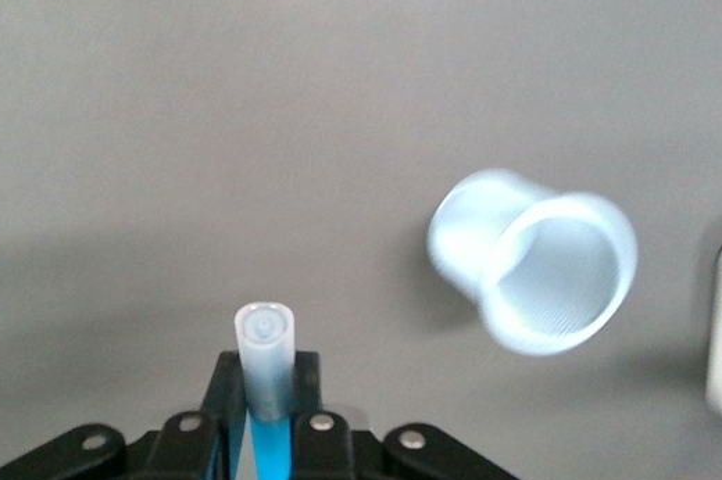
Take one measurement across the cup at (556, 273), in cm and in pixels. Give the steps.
Real size ≈ 12.7 cm
Endpoints: (427, 238), (627, 293)
Size in the image = √((627 - 427)² + (293 - 238)²) = 207 px
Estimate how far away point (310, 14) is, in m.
0.345
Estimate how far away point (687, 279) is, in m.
0.432
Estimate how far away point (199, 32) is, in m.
0.338
